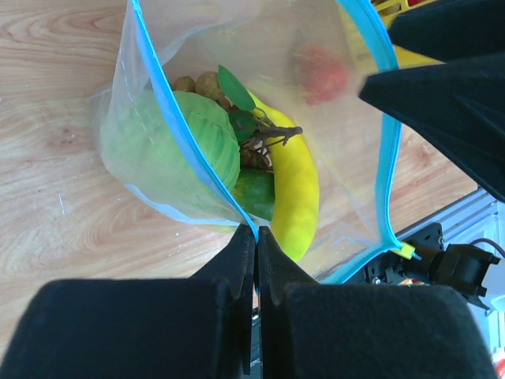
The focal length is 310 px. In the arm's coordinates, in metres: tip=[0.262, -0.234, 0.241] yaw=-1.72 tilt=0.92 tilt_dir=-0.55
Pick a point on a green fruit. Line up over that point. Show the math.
Green fruit: at (253, 191)
Where the gripper would land: (166, 196)
Error right in the image ≈ 0.048 m
Error up in the image ≈ 0.013 m
Image right, in the arm's axes = (cos(yaw), sin(yaw)) = (cos(-1.72), sin(-1.72)) = (-0.149, -0.989)
Image up, in the arm's axes = (-sin(yaw), cos(yaw)) = (0.989, -0.149)
Move = error right × image right + error up × image up = 0.048 × (-0.149, -0.989) + 0.013 × (0.989, -0.149) = (0.006, -0.049) m
New position = tip + move = (0.262, -0.234) + (0.006, -0.049) = (0.268, -0.283) m
Distance to move = √(0.006² + (-0.049)²) = 0.049 m
Lined up before moving (within 0.02 m)? 0.049 ≥ 0.02, so no
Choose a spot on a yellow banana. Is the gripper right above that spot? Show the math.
Yellow banana: at (295, 216)
Where the gripper would land: (166, 196)
Error right in the image ≈ 0.060 m
Error up in the image ≈ -0.002 m
Image right, in the arm's axes = (cos(yaw), sin(yaw)) = (cos(-1.72), sin(-1.72)) = (-0.149, -0.989)
Image up, in the arm's axes = (-sin(yaw), cos(yaw)) = (0.989, -0.149)
Move = error right × image right + error up × image up = 0.060 × (-0.149, -0.989) + (-0.002) × (0.989, -0.149) = (-0.011, -0.059) m
New position = tip + move = (0.262, -0.234) + (-0.011, -0.059) = (0.251, -0.293) m
Distance to move = √((-0.011)² + (-0.059)²) = 0.060 m
Lined up (within 0.02 m)? 0.060 ≥ 0.02, so no
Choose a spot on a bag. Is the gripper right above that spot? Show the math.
Bag: at (195, 33)
Where the gripper would land: (166, 196)
Error right in the image ≈ 0.028 m
Error up in the image ≈ 0.187 m
Image right, in the arm's axes = (cos(yaw), sin(yaw)) = (cos(-1.72), sin(-1.72)) = (-0.149, -0.989)
Image up, in the arm's axes = (-sin(yaw), cos(yaw)) = (0.989, -0.149)
Move = error right × image right + error up × image up = 0.028 × (-0.149, -0.989) + 0.187 × (0.989, -0.149) = (0.181, -0.056) m
New position = tip + move = (0.262, -0.234) + (0.181, -0.056) = (0.443, -0.290) m
Distance to move = √(0.181² + (-0.056)²) = 0.189 m
Lined up (within 0.02 m)? 0.189 ≥ 0.02, so no
